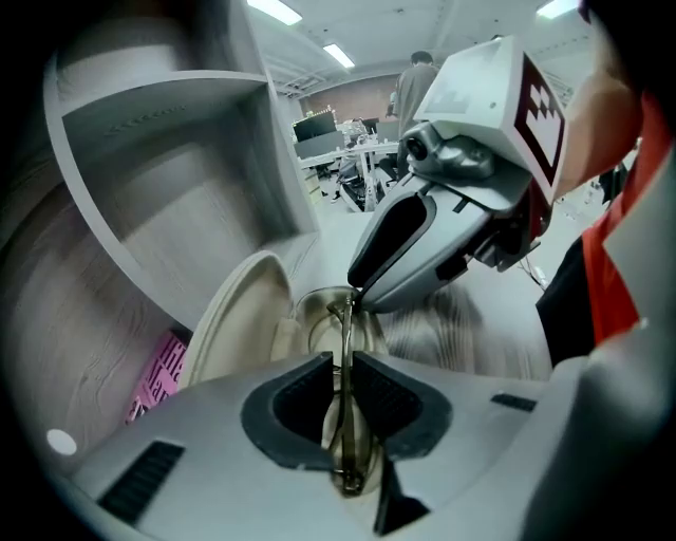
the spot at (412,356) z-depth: 0.123 m.
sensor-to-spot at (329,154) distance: 1.896 m.
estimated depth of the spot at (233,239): 0.274 m.
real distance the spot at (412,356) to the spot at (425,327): 0.031 m.
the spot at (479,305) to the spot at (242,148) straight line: 0.423 m.
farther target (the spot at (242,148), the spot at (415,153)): The spot at (242,148).
